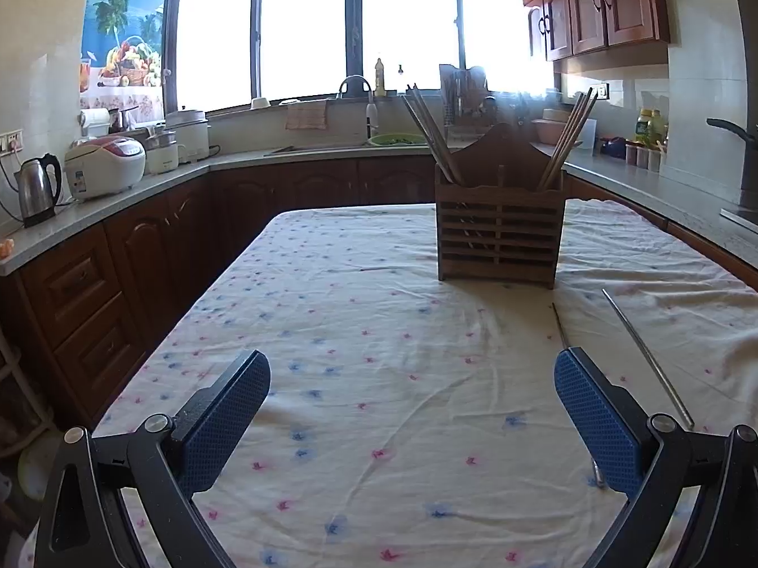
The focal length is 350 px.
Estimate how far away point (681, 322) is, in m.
0.29
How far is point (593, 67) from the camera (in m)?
1.49
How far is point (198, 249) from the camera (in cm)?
131.4
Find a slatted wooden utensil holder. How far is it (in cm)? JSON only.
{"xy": [502, 230], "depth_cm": 37.6}
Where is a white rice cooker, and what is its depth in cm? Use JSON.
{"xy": [123, 161], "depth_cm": 86.4}
